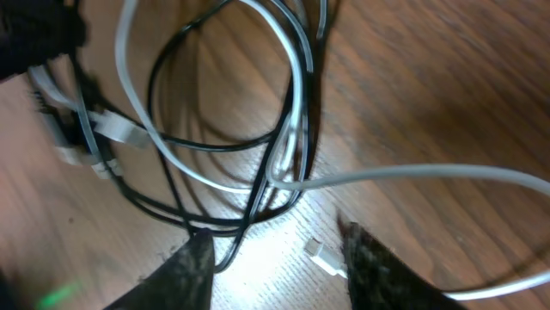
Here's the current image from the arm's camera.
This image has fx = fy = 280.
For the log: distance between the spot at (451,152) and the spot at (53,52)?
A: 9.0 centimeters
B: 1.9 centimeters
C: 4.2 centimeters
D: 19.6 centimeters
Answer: D
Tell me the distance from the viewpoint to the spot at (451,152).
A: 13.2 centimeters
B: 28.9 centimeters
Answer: A
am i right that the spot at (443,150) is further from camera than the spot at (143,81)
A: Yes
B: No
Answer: B
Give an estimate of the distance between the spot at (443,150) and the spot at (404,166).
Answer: 1.9 centimeters.
